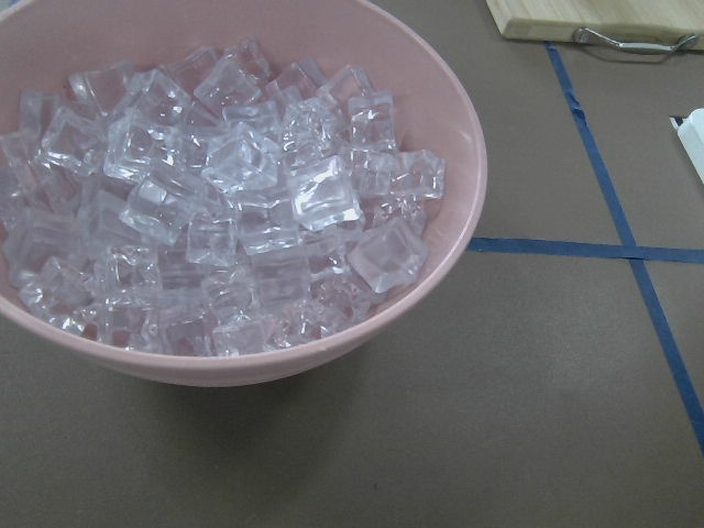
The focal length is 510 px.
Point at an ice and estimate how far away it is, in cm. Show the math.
Pixel: (389, 255)
Endpoints: (365, 279), (414, 233)
Size in the image = sqrt((414 - 365)^2 + (279 - 233)^2) = 67 px
Actual size ≈ 2.8 cm
Depth = focal length * actual size / size in the image = 510 * 2.8 / 67 = 21.3 cm
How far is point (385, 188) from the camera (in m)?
0.227
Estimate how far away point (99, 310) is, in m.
0.182
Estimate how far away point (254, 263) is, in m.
0.206
